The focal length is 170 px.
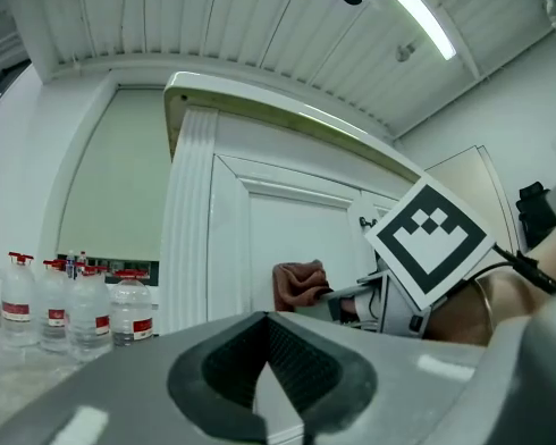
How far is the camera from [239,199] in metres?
0.214

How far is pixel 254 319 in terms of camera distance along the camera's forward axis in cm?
9.6

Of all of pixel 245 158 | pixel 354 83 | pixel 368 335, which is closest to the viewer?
pixel 368 335

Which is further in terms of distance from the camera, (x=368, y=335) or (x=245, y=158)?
(x=245, y=158)

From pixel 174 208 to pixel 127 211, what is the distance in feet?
4.747

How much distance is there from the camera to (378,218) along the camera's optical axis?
1.134ft

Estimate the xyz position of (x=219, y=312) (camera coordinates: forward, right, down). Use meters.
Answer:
(0.164, -0.062, 0.098)

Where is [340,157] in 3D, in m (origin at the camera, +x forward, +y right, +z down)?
(0.339, 0.133, -0.136)

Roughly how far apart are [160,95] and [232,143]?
2247mm

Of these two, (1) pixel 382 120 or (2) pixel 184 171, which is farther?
(1) pixel 382 120

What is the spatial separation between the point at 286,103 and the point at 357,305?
0.312 metres

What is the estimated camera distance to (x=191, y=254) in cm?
16.8

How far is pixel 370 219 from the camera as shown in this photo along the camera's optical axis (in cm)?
32.9

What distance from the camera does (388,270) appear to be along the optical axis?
10.5cm

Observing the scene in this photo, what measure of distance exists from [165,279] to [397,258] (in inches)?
8.09

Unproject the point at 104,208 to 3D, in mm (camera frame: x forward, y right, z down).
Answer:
(1013, -1418, -129)

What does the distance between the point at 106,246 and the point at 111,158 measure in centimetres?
83.9

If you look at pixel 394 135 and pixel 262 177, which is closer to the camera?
pixel 262 177

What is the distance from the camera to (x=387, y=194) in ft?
1.276

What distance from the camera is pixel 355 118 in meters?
2.340

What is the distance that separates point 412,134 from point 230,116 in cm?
364.5

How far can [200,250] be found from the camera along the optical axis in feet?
0.570

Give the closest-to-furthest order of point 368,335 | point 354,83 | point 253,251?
point 368,335 < point 253,251 < point 354,83
